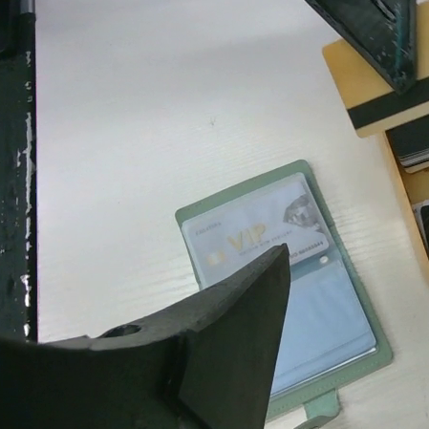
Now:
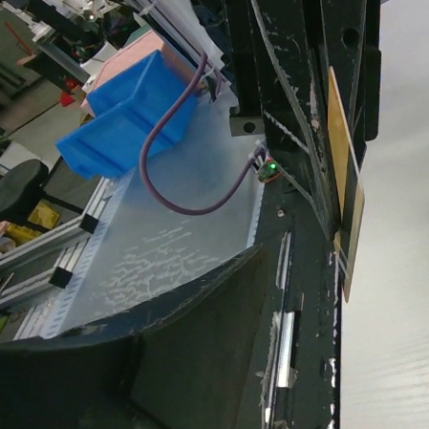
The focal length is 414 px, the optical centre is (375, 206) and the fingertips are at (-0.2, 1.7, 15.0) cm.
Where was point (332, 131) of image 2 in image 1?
out of view
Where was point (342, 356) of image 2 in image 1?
[39, 271]
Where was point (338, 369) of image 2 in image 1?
[34, 286]
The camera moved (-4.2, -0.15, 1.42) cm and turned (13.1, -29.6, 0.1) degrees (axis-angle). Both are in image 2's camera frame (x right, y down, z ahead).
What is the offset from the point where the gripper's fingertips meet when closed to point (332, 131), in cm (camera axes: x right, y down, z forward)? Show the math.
In image 1: out of view, so can't triangulate
Depth by eye ≈ 16.1 cm
Right of the camera = (x − centre x) × depth ÷ focal length = (332 − 375) × 16.1 ÷ 414 = -1.7 cm
Down from the camera = (y − centre y) × depth ÷ focal length = (131 − 206) × 16.1 ÷ 414 = -2.9 cm
From the fingertips = (right, down, depth) − fingertips = (-1.7, -2.9, 16.1) − (-0.2, 1.7, 15.0) = (-1.5, -4.6, 1.1) cm
Between the fingers? no
